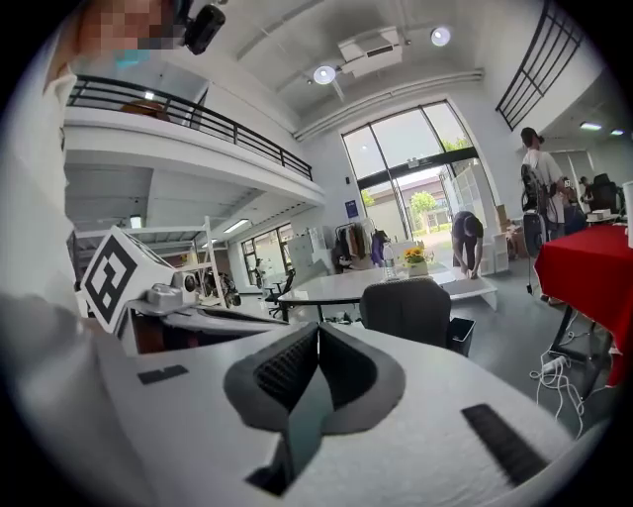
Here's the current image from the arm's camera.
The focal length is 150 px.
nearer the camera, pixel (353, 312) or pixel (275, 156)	Pixel (353, 312).
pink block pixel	Not found.
